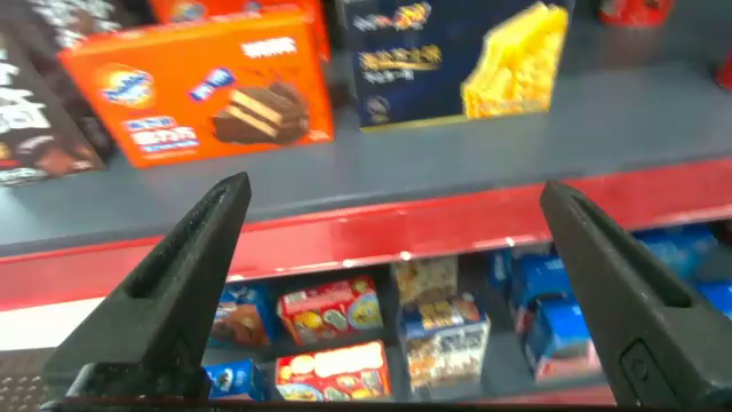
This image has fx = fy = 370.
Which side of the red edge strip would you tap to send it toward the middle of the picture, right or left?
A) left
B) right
B

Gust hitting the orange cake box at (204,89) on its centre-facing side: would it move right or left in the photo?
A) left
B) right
A

